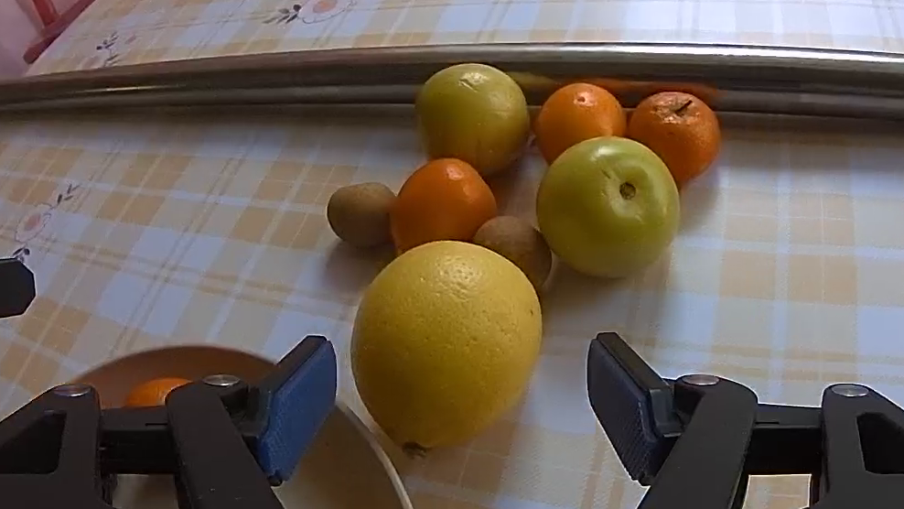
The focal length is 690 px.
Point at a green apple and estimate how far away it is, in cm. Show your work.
Location: (607, 206)
Edge pixels: (570, 146), (647, 268)
Apparent size = √((647 - 570)² + (268 - 146)²) = 144 px
True size ≈ 4.7 cm
Depth = focal length × true size / apparent size = 690 × 4.7 / 144 = 22.5 cm
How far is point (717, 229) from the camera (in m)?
0.238
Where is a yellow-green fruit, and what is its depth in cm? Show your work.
Location: (473, 116)
Edge pixels: (416, 97), (529, 135)
Apparent size = √((529 - 416)² + (135 - 97)²) = 119 px
True size ≈ 4.7 cm
Depth = focal length × true size / apparent size = 690 × 4.7 / 119 = 27.3 cm
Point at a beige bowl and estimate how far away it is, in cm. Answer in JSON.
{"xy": [364, 481], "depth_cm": 18.6}
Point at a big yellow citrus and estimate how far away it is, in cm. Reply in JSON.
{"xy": [446, 342], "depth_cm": 18.2}
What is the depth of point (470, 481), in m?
0.199
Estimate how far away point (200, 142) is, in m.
0.362
